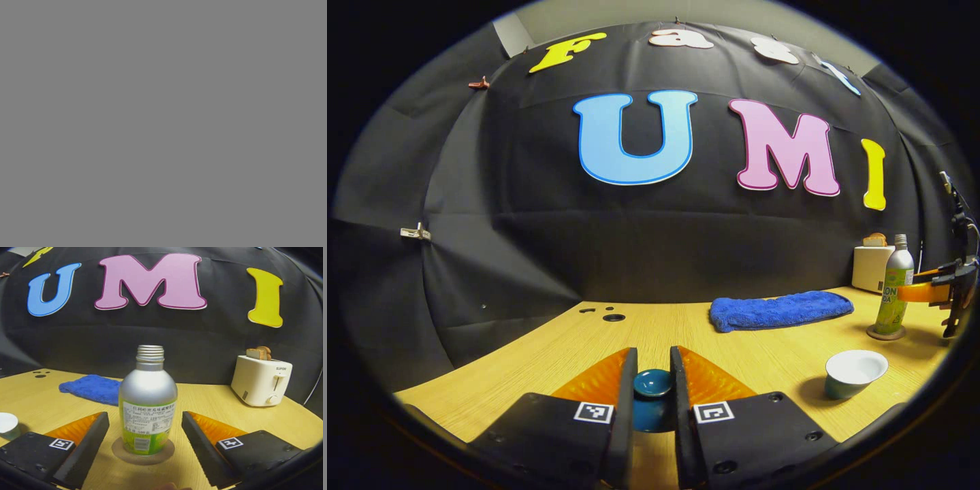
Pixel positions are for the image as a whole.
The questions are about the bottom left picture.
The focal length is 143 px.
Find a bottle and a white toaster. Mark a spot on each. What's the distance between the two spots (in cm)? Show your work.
Bottle: pixel (148, 401), depth ~ 13.1 cm
White toaster: pixel (260, 379), depth ~ 28.8 cm
Difference across the image ~ 30.2 cm
Depth difference = 28.8 - 13.1 = 15.7 cm
Distance = sqrt(difference across the image**2 + depth difference**2) = sqrt(30.2**2 + 15.7**2) = 34.0 cm
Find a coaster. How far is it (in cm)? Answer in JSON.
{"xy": [144, 459], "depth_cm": 17.0}
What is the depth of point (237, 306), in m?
0.383
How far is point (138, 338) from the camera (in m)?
0.493
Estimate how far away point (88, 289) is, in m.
0.445
